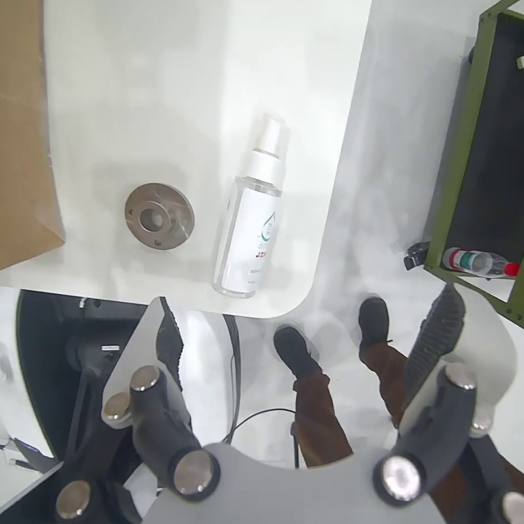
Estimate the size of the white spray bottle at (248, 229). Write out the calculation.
Actual span ≈ 15.1 cm
Endpoints: (234, 296), (272, 116)
Span in the image = √((272 − 234)² + (296 − 116)²) = 184 px
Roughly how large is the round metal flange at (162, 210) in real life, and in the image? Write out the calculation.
Actual span ≈ 5.2 cm
Endpoints: (136, 238), (180, 193)
Span in the image = √((180 − 136)² + (238 − 193)²) = 63 px
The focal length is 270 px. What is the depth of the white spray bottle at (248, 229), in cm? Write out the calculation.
Distance from the camera = focal length × actual span / span in the image = 270 × 15.1 / 184 = 22.2 cm
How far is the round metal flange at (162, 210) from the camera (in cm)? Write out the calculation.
Distance from the camera = focal length × actual span / span in the image = 270 × 5.2 / 63 = 22.3 cm
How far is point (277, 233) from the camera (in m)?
0.254
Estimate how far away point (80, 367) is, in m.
0.672
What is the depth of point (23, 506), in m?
0.487
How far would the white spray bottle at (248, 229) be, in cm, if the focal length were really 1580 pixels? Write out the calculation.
Distance from the camera = focal length × actual span / span in the image = 1580 × 15.1 / 184 = 129.7 cm
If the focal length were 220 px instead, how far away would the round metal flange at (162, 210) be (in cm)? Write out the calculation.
Distance from the camera = focal length × actual span / span in the image = 220 × 5.2 / 63 = 18.2 cm
